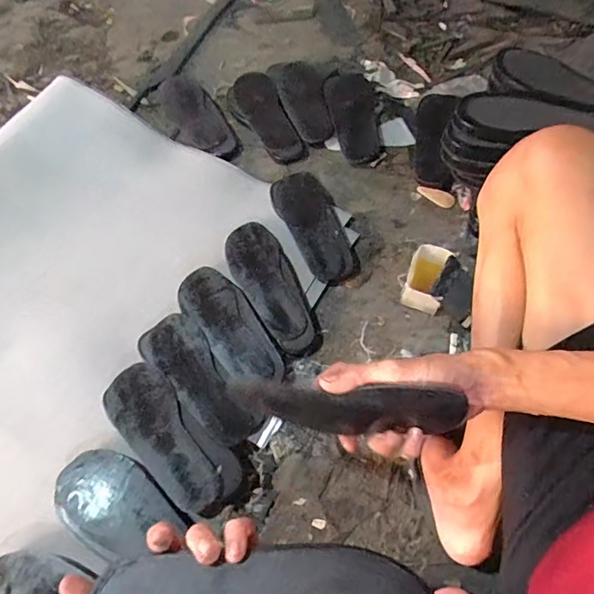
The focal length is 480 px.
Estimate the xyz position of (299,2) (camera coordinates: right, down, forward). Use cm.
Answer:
(0.6, -74.5, 120.9)

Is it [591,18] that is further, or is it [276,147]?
[591,18]

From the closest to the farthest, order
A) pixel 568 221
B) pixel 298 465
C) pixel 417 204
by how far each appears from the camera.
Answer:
pixel 568 221 → pixel 298 465 → pixel 417 204

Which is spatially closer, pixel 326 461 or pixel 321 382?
pixel 321 382

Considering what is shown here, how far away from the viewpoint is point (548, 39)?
1.124 metres

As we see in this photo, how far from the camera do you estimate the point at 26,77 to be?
1.134 metres

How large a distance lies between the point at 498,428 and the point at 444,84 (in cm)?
83.5

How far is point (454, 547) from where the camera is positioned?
57.3 centimetres

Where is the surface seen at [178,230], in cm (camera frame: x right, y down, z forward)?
(-22.3, -12.6, 90.1)

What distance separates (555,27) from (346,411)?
1.143 m

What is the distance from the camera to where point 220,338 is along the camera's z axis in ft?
2.468

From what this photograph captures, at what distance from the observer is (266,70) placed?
3.539ft

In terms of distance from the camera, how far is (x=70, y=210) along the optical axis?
0.860 meters

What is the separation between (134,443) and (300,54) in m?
0.917

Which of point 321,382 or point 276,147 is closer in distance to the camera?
point 321,382

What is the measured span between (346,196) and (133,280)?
1.400ft

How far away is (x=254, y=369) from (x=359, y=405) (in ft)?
1.015

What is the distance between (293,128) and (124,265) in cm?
44.4

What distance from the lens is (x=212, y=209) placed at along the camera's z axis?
36.29 inches

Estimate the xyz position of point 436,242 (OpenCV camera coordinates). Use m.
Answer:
(0.259, -0.100, 0.884)

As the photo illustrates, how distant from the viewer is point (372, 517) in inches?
25.62

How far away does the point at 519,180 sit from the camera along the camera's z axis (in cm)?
48.1

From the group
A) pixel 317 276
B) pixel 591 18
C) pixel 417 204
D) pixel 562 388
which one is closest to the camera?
pixel 562 388
